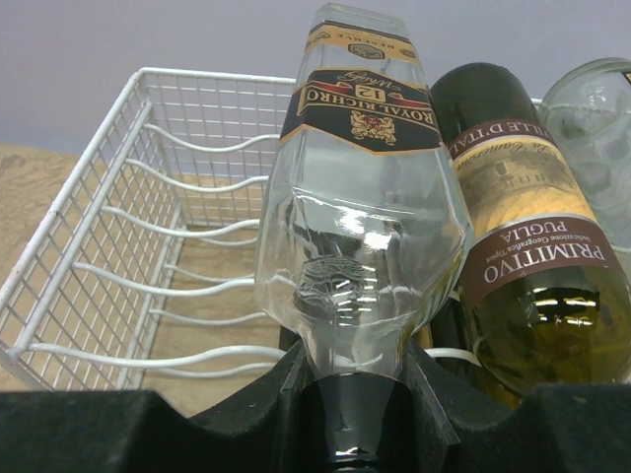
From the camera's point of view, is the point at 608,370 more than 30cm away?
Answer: No.
